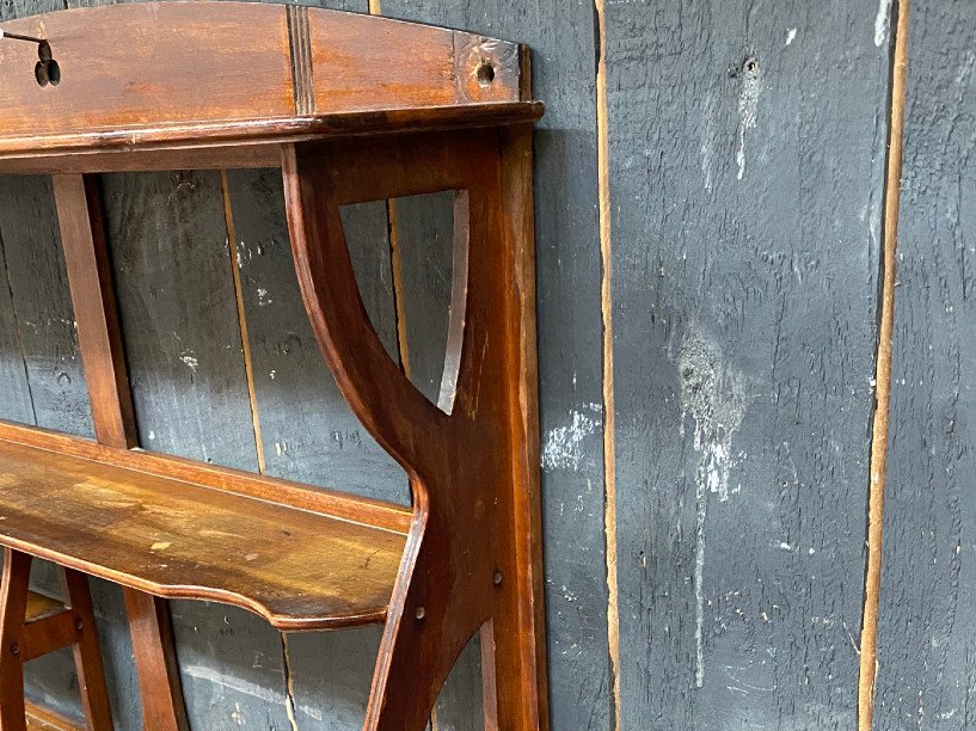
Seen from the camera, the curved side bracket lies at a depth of 4 ft.
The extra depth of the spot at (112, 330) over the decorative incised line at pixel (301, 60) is 1 ft.
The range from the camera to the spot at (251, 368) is 5 ft.
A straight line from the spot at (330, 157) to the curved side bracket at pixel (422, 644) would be 1 ft long.
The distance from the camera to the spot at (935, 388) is 4 ft.
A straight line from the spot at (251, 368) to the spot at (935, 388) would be 2 ft long.
